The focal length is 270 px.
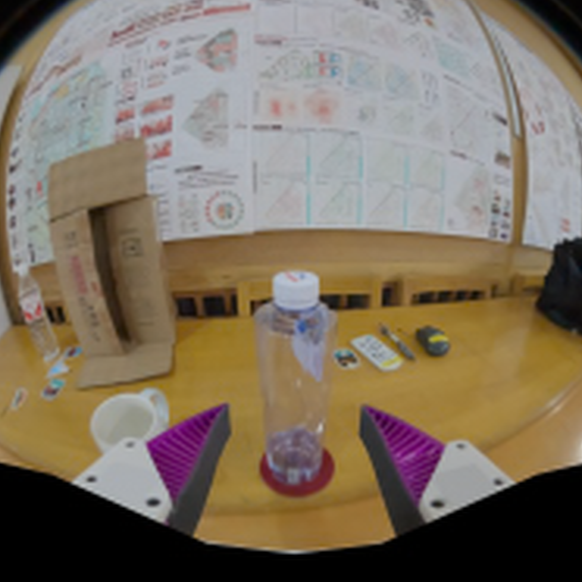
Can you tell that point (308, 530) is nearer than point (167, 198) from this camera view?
Yes

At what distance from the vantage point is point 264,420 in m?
0.230

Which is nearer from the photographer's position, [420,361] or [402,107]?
[420,361]

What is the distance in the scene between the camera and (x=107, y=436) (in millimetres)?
215

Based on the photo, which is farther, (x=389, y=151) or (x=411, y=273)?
(x=411, y=273)

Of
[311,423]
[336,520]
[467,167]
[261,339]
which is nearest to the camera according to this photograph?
[261,339]

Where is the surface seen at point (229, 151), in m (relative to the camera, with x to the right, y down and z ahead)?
(-0.132, -0.304, 0.530)

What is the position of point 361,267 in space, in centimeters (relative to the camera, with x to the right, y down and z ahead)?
(18.0, -6.1, 68.5)

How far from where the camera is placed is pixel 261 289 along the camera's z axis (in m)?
0.646

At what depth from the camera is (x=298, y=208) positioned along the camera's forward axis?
1.971 ft

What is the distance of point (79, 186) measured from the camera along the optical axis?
13.24 inches

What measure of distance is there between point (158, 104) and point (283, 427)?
674 millimetres

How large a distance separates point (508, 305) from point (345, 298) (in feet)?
1.876

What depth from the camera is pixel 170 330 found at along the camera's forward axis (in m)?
0.508

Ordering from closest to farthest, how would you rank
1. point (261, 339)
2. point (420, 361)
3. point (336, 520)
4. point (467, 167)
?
point (261, 339) → point (336, 520) → point (420, 361) → point (467, 167)

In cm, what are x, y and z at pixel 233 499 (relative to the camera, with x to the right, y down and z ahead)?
(-6.6, 23.0, 23.3)

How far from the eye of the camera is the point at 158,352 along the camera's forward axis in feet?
1.574

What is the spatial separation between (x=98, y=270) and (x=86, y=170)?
187 mm

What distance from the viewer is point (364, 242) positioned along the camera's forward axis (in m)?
0.665

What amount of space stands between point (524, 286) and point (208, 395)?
1.126 meters

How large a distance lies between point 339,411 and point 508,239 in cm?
82.3

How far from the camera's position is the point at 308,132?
53.8cm

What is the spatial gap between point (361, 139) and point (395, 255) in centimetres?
31.3
